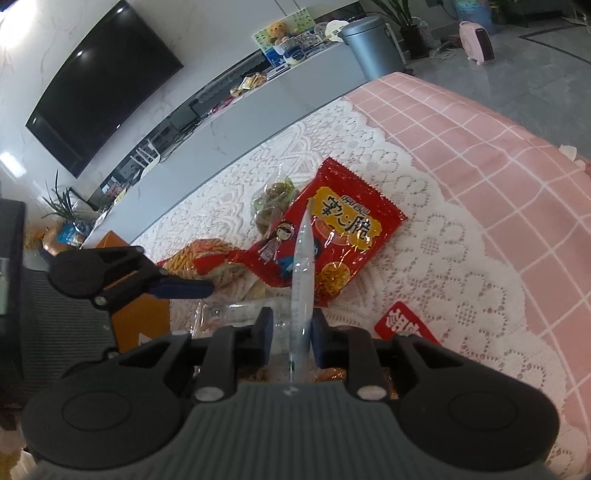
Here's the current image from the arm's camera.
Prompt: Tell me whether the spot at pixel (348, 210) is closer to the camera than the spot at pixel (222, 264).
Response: Yes.

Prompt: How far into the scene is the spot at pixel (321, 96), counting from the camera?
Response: 1459 mm.

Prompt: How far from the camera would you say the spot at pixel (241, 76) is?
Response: 1570 mm.

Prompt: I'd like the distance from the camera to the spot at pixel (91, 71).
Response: 1134 mm.

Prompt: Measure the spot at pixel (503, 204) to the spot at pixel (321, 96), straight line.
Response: 1547 mm.

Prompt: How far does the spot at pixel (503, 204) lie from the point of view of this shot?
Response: 178 mm.

